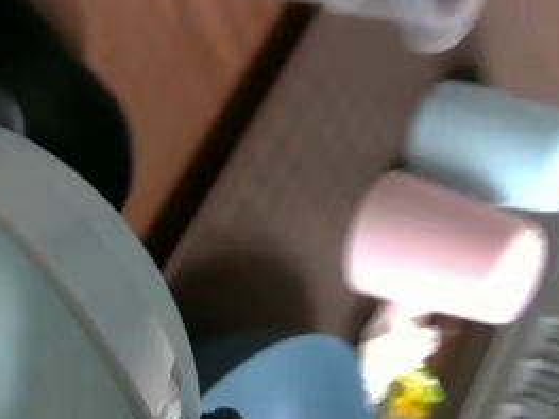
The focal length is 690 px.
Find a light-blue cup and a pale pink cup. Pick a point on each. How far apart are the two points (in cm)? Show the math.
Light-blue cup: pixel (496, 145), depth ≈ 38.5 cm
Pale pink cup: pixel (445, 256), depth ≈ 35.9 cm
Difference in the image plane ≈ 7.1 cm
Depth difference = 38.5 - 35.9 = 2.6 cm
Distance = √(difference in the image plane² + depth difference²) = √(7.1² + 2.6²) = 7.6 cm
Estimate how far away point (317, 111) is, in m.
0.333
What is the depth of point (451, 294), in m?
0.361
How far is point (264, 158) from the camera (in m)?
0.310
